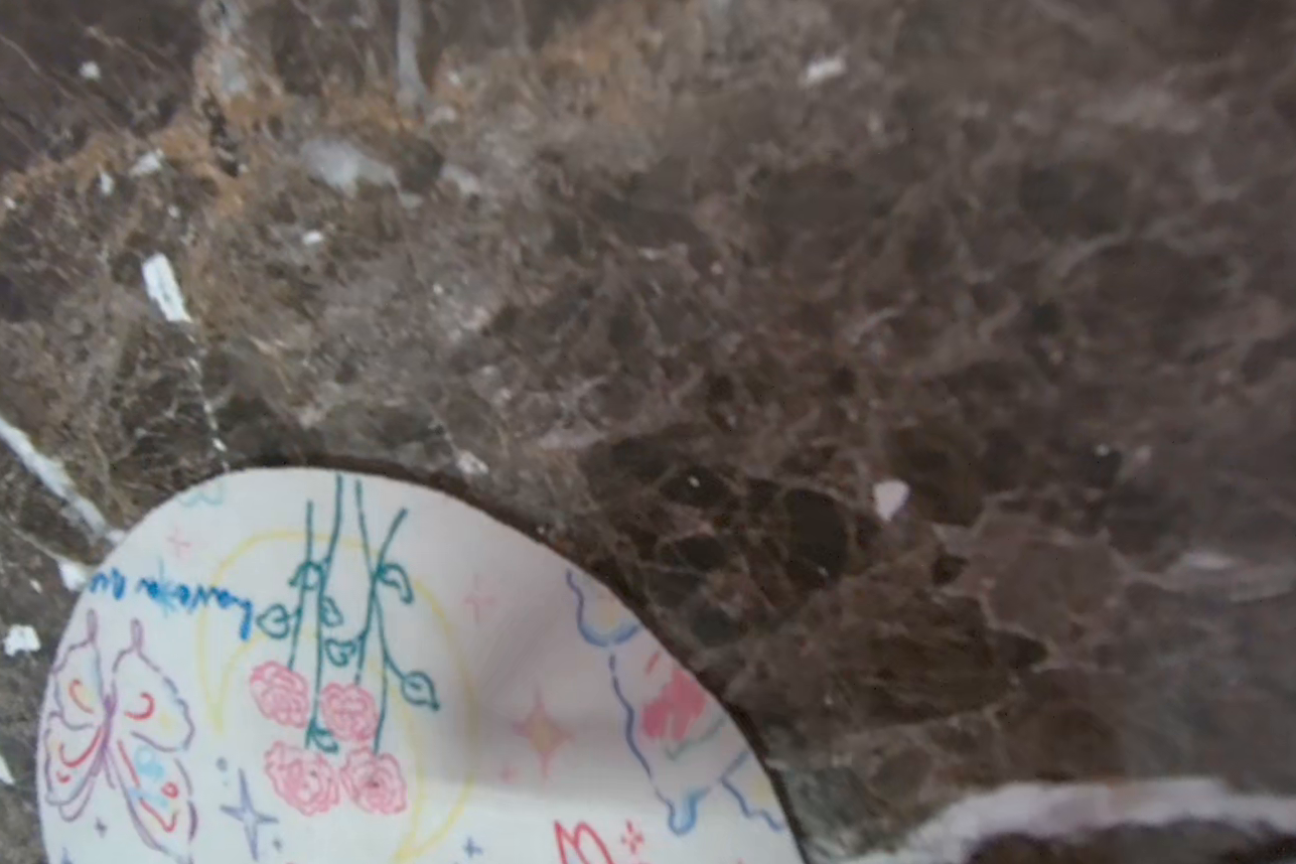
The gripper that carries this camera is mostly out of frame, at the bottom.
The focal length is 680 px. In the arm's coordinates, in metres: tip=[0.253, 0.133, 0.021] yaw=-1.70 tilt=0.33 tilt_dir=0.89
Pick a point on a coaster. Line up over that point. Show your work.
Coaster: at (355, 702)
Going straight down, the gripper lands at: (686, 799)
Offset right in the image ≈ -0.059 m
Offset up in the image ≈ 0.004 m
Image right, in the arm's axes = (cos(yaw), sin(yaw)) = (cos(-1.70), sin(-1.70)) = (-0.129, -0.992)
Image up, in the arm's axes = (-sin(yaw), cos(yaw)) = (0.992, -0.129)
Move = offset right * image right + offset up * image up = -0.059 * (-0.129, -0.992) + 0.004 * (0.992, -0.129) = (0.012, 0.058) m
Target = tip + move = (0.253, 0.133) + (0.012, 0.058) = (0.265, 0.191) m
Distance to move = sqrt(0.012^2 + 0.058^2) = 0.059 m
Already lined up (within 0.02 m)? 0.059 >= 0.02, so no
